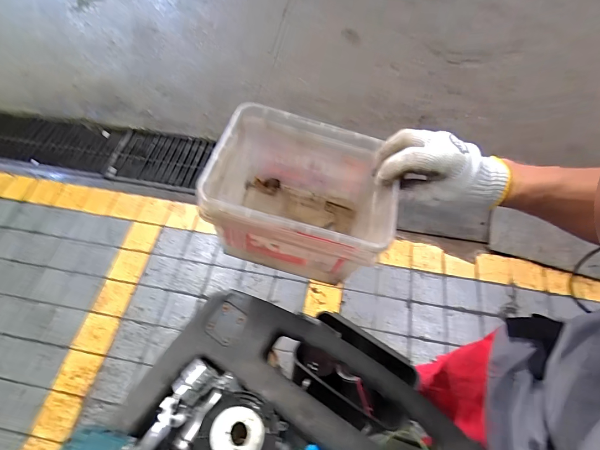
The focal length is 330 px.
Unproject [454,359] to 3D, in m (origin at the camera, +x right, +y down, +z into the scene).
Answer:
(0.336, 0.292, 0.707)

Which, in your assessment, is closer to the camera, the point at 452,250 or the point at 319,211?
the point at 319,211

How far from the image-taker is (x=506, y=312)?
1.414m

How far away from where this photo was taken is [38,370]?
1.299 m

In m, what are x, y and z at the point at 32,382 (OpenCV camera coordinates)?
(-1.048, 0.619, 1.278)

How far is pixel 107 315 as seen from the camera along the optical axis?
1.399 meters

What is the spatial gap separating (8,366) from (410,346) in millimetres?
1626

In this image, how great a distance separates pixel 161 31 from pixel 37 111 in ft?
3.248

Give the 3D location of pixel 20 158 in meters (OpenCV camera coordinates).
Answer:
(-1.581, -0.378, 1.844)

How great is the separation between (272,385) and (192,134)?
70.74 inches

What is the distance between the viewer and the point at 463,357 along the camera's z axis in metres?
0.670

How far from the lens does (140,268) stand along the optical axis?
149.3 centimetres

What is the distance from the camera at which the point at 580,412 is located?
1.057 feet

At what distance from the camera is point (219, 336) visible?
44.7 cm

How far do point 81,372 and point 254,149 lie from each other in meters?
1.364

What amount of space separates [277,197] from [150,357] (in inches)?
46.44

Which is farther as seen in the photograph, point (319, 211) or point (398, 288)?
point (398, 288)

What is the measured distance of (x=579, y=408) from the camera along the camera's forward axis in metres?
0.323

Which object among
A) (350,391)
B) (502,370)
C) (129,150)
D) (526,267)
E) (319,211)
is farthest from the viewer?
(129,150)

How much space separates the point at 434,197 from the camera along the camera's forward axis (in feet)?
1.256

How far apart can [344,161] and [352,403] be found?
43.3cm

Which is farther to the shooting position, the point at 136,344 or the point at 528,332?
the point at 136,344

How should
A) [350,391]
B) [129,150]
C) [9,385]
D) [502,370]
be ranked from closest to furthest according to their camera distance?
1. [502,370]
2. [350,391]
3. [9,385]
4. [129,150]
